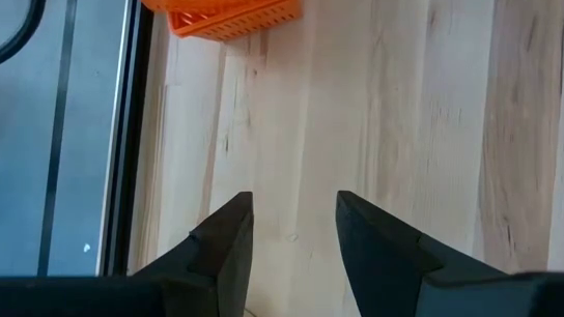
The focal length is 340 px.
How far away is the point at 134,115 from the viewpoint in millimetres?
355

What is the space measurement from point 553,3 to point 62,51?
2.001 m

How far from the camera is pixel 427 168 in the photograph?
262mm

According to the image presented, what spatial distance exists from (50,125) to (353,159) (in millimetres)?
1910

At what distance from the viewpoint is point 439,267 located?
62 mm

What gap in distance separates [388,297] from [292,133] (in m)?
0.234

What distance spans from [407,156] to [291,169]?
9.6 centimetres

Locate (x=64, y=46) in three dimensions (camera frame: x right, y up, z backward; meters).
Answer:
(-1.132, 0.586, -1.672)

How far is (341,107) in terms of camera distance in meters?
0.286

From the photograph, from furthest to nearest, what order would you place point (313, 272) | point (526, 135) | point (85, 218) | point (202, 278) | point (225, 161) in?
1. point (85, 218)
2. point (225, 161)
3. point (313, 272)
4. point (526, 135)
5. point (202, 278)

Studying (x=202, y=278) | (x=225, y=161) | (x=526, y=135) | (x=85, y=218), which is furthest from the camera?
(x=85, y=218)

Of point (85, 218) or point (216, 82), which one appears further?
point (85, 218)

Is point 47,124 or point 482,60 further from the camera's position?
point 47,124

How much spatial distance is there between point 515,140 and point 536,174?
2.7 cm

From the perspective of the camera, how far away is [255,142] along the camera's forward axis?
1.026ft

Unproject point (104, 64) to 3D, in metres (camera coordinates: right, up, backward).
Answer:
(-0.860, 0.454, -1.568)

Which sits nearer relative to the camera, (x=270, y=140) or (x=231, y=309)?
(x=231, y=309)

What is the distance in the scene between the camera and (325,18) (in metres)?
0.294

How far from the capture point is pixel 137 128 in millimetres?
359

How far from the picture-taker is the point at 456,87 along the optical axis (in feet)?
0.843

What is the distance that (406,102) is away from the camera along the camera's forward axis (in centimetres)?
26.9

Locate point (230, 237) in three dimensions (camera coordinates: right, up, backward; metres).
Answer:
(-0.011, -0.017, -0.073)

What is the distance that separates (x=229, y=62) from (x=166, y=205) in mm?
160
